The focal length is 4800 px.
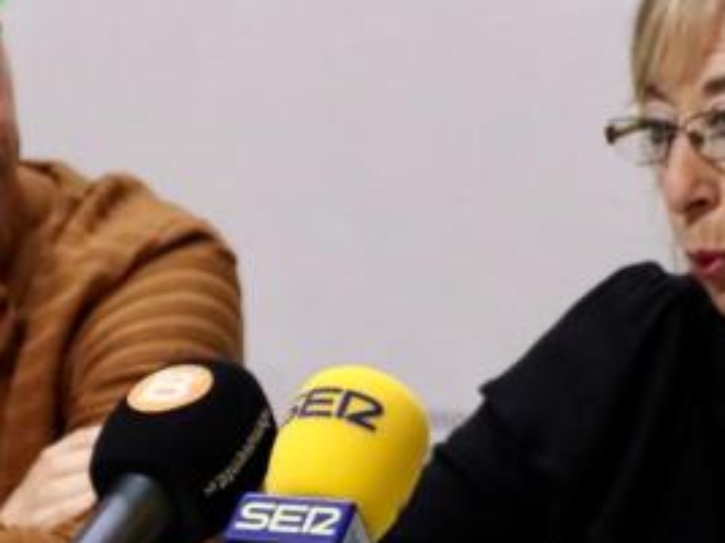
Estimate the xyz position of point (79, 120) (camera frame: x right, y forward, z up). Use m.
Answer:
(-0.44, 7.52, 0.24)

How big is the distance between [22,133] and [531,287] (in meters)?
0.88

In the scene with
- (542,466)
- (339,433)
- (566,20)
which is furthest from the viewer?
(566,20)

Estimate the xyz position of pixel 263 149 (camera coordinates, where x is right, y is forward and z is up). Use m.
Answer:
(-0.15, 7.41, 0.19)

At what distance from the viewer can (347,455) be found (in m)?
3.43

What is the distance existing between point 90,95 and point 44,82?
8 centimetres

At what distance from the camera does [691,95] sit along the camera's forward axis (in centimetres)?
520

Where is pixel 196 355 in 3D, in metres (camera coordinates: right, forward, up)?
(-0.21, 6.03, -0.11)

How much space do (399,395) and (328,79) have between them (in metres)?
3.71

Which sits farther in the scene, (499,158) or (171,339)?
(499,158)

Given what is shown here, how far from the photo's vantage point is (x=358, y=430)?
3.47 metres

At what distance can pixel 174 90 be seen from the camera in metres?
7.46

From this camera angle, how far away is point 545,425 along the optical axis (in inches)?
218

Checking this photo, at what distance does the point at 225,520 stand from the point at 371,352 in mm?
3809

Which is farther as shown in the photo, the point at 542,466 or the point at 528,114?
the point at 528,114

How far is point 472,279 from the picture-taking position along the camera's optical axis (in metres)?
7.31

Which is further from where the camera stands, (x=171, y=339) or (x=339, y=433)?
(x=171, y=339)

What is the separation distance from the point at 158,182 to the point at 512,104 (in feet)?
2.01

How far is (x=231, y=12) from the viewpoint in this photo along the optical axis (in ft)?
24.2

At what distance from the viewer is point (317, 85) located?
735 centimetres

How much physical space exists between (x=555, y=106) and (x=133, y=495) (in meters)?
3.77

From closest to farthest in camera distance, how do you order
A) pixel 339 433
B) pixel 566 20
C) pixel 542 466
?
1. pixel 339 433
2. pixel 542 466
3. pixel 566 20

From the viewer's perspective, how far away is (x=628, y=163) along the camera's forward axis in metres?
7.19
